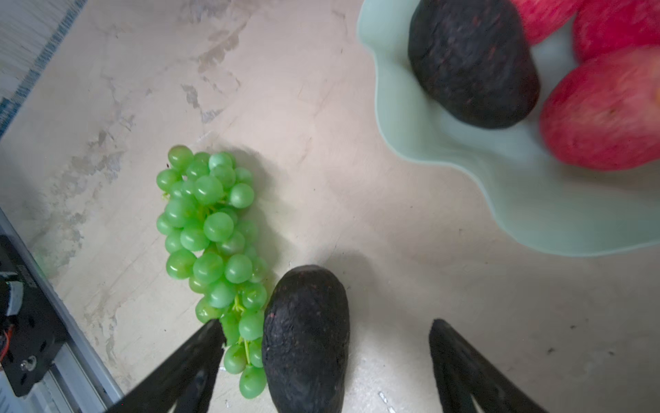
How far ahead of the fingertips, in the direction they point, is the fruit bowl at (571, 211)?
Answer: around 1.2 in
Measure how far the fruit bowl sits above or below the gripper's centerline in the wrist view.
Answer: up by 1.4 in
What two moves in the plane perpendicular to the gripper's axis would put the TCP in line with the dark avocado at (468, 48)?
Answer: right by 3.0 in and up by 4.0 in
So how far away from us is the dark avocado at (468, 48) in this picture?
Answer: around 4.8 in
